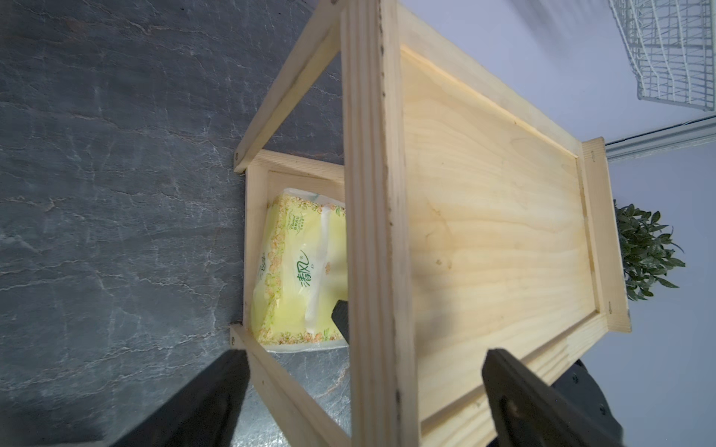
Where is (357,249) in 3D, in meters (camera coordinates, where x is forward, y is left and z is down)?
(0.079, 0.001, 0.008)

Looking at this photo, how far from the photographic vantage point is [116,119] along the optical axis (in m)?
0.211

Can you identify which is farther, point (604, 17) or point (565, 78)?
point (565, 78)

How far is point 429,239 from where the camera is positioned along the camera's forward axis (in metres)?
0.107

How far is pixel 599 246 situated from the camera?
9.69 inches

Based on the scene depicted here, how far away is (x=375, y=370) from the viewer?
7.3 cm

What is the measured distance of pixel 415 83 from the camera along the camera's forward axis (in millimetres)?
113

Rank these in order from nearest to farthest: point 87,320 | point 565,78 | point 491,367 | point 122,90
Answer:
point 491,367, point 87,320, point 122,90, point 565,78

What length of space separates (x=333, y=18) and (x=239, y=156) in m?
0.178

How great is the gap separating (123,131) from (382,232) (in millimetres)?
262

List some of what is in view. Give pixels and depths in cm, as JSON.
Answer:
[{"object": "yellow-green tissue box", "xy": [297, 266], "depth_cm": 23.2}]

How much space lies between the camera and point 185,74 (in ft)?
0.802

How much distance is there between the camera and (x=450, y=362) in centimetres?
10.5

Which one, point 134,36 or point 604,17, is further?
point 604,17

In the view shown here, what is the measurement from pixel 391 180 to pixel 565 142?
0.242 meters

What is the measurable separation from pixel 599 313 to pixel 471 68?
242mm

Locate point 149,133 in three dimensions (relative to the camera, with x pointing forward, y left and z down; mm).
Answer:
(223, 188, -72)

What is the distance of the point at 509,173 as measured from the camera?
0.162 metres
